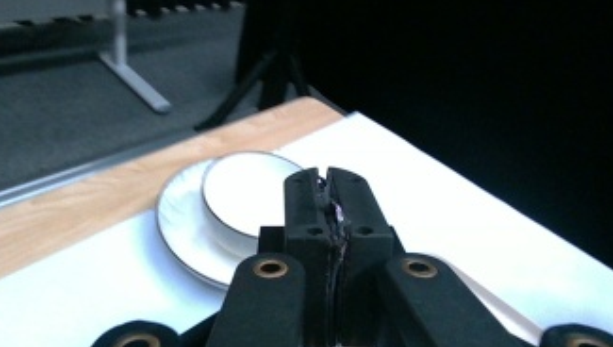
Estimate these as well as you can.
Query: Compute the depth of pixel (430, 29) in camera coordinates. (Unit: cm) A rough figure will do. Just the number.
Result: 121
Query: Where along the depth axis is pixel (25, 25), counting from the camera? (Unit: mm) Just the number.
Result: 1853
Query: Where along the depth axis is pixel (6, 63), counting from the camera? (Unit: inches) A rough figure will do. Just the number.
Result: 64
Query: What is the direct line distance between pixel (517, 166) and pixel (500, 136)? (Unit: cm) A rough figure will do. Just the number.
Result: 9
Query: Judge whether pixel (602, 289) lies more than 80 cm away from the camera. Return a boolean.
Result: false
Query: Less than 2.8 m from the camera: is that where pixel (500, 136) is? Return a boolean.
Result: true
